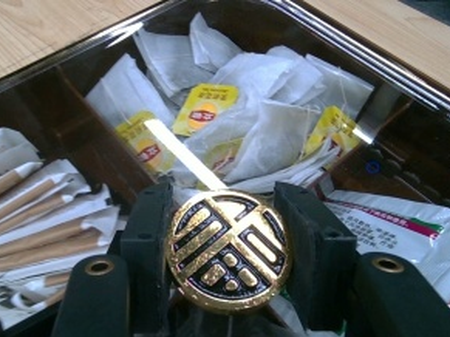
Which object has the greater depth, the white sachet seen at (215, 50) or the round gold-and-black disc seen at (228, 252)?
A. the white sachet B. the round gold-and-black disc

A

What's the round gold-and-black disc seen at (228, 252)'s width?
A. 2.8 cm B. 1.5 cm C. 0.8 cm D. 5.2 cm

A

